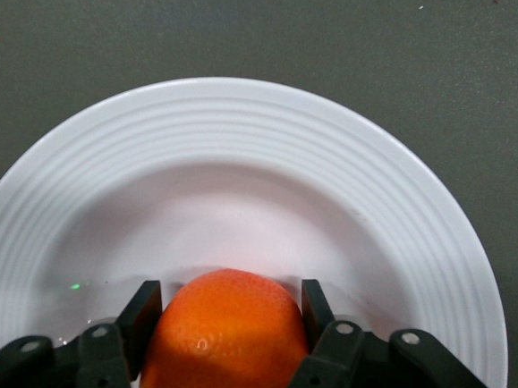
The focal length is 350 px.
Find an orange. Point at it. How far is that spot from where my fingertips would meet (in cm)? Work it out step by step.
Where the fingertips would meet: at (232, 310), depth ≈ 16.4 cm
Orange: at (227, 327), depth ≈ 11.9 cm
Forward = object depth - fingertip depth = 11.9 - 16.4 = -4.5 cm
Right of the fingertips ≈ 0.1 cm
Down from the fingertips ≈ -1.1 cm
Total distance = sqrt(forward^2 + right^2 + down^2) = sqrt((-4.5)^2 + 0.1^2 + (-1.1)^2) = 4.6 cm
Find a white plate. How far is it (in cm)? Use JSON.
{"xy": [233, 131], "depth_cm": 13.6}
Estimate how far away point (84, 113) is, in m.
0.133
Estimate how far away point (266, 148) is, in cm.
13.8
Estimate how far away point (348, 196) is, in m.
0.139
